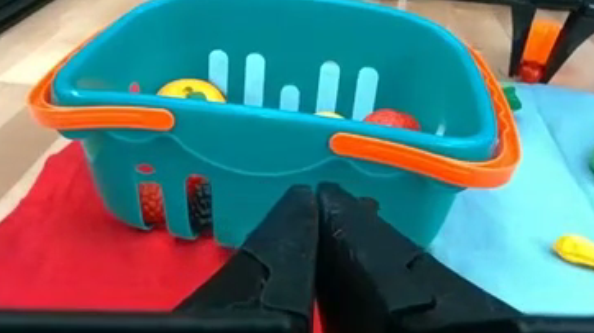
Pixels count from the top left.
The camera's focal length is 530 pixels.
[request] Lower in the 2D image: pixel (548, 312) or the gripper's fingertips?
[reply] pixel (548, 312)
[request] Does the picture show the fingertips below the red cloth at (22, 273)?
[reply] no
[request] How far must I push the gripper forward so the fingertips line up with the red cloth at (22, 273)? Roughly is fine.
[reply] about 13 cm
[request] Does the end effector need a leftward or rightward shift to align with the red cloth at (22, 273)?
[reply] left
